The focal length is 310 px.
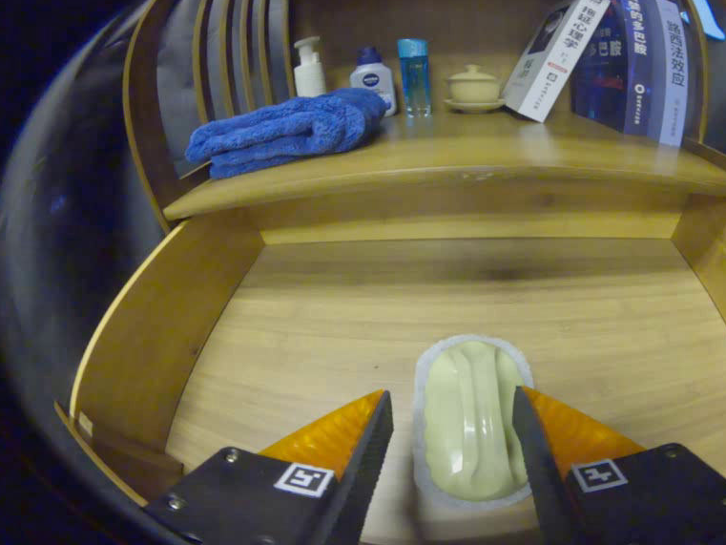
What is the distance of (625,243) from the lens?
0.249 m

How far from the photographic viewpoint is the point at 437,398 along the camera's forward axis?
0.145m

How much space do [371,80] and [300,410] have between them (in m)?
0.453

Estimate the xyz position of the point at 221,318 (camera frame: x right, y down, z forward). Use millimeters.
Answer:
(-149, 51, 297)

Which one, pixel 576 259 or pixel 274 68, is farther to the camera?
pixel 274 68

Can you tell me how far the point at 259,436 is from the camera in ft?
0.607

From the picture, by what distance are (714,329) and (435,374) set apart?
10.23 inches

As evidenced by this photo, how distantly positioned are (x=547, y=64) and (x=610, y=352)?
0.345m

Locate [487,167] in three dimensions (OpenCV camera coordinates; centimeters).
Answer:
(7.2, -7.5, 17.1)

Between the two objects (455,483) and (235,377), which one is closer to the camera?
(455,483)

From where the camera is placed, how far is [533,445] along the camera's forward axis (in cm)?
8.6

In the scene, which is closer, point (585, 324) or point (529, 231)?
point (585, 324)

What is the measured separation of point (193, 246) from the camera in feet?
0.874

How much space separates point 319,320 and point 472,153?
0.643 ft

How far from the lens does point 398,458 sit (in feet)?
0.516

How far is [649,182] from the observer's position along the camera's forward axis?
0.136m

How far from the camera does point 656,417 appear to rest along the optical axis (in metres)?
0.113
